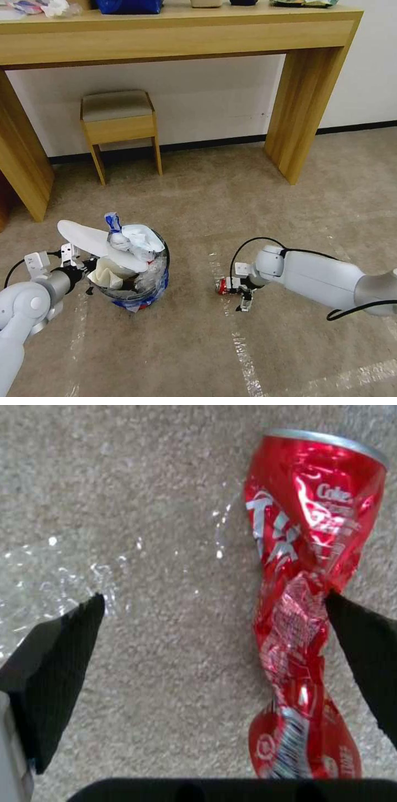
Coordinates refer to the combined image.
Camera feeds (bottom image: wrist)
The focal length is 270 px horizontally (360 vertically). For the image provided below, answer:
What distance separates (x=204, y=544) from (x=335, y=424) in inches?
3.07

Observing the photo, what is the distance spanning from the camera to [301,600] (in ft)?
0.350

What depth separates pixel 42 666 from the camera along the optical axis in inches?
3.03

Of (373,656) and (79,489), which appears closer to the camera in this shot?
(373,656)

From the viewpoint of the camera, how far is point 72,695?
9.4 cm

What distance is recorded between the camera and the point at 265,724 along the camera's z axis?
11.6 centimetres

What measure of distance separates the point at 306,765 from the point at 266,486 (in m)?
0.086

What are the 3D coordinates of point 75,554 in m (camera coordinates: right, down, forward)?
(-0.061, -0.018, 0.133)

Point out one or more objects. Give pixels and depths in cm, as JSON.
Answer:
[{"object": "crushed red can", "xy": [308, 587], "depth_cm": 10.6}]

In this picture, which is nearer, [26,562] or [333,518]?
[333,518]

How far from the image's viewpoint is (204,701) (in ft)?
0.496

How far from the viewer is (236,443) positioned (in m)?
0.131

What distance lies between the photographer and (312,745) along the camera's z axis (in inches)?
4.07

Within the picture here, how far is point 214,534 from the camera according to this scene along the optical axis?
13.7 centimetres

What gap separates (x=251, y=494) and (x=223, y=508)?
0.64 inches

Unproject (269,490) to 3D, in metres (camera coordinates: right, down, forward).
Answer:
(0.030, -0.036, 0.113)

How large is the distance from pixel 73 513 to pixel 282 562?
0.099 m
